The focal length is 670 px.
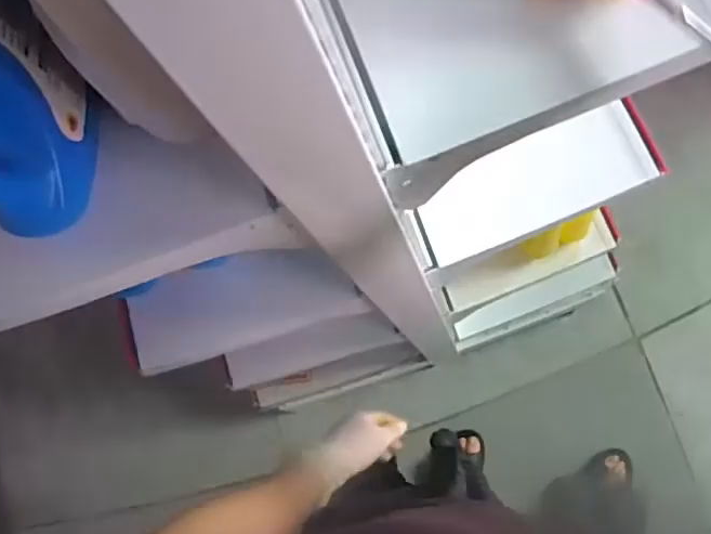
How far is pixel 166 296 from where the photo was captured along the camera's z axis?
76.7 centimetres

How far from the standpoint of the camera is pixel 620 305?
132.0 cm

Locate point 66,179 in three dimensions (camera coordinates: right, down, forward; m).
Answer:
(-0.204, -0.057, 0.438)

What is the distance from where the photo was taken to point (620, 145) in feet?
2.268

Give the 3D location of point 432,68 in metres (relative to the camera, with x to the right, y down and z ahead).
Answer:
(0.055, -0.138, 0.450)

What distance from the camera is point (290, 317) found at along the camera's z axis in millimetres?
805

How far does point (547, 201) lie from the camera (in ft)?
2.300

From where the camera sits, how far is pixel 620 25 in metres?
0.434

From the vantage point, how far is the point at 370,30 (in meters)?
0.466

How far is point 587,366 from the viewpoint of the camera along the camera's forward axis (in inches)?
52.19

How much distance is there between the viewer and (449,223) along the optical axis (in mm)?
726
